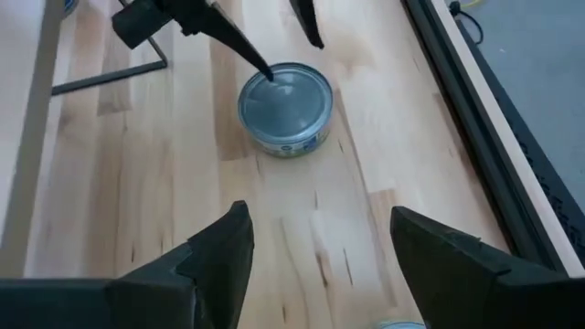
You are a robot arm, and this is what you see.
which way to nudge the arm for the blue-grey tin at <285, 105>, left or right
left
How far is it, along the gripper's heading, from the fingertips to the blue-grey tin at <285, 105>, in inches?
about 6 inches
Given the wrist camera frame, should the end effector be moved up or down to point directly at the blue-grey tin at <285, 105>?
up
